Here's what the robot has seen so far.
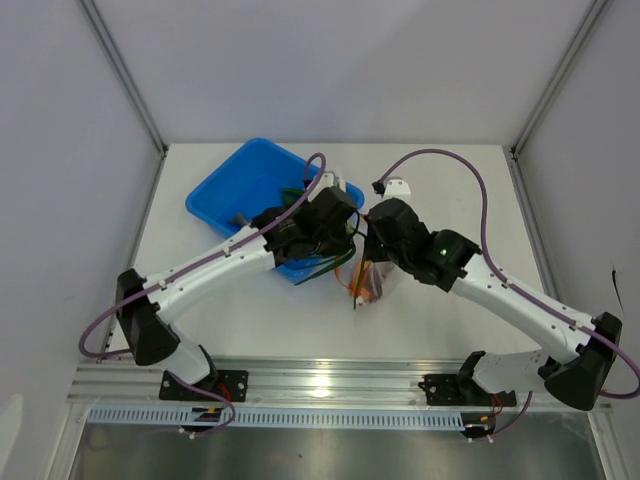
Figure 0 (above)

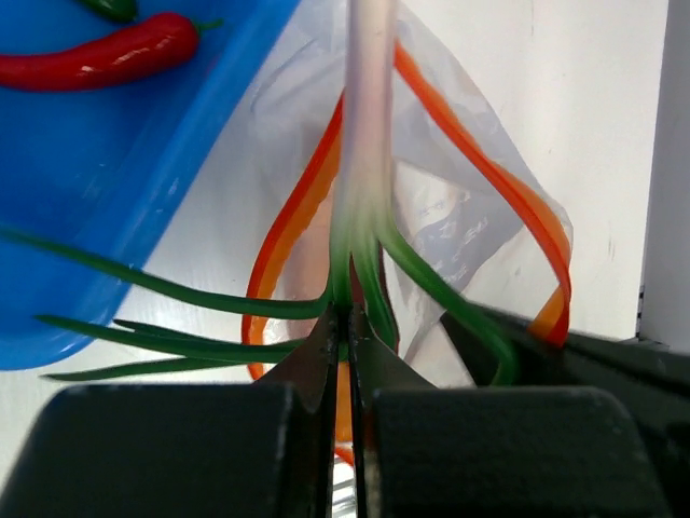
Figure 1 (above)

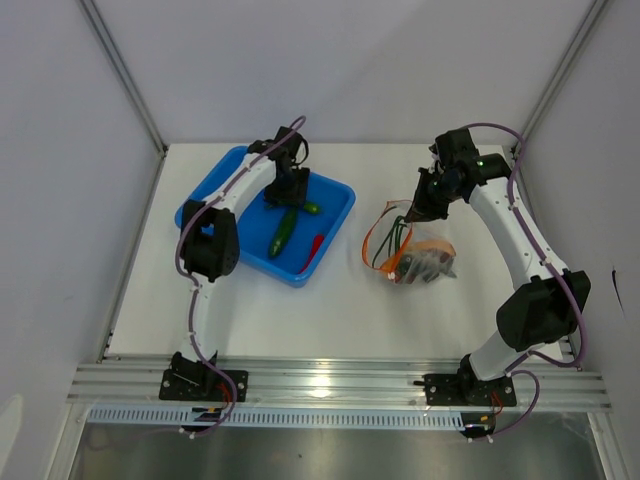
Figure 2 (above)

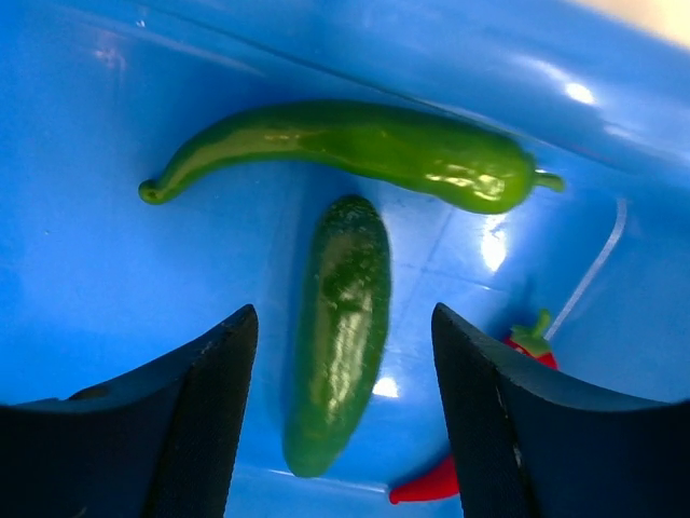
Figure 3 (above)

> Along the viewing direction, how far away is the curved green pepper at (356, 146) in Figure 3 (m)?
0.159 metres
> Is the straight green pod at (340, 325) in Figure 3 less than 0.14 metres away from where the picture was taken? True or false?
False
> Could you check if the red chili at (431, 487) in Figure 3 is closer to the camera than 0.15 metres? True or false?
False
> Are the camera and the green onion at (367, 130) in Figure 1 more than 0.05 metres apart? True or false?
True
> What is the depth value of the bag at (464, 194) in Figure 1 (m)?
0.414 metres
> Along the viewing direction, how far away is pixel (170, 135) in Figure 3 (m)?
0.177 metres
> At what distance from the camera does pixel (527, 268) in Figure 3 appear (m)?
0.211 metres
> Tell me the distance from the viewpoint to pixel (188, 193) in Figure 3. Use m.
0.190 metres
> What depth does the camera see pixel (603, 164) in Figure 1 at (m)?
0.495 metres
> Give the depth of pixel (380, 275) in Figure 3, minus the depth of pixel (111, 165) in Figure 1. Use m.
-0.118 metres
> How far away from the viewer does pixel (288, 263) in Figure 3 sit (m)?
0.208 metres
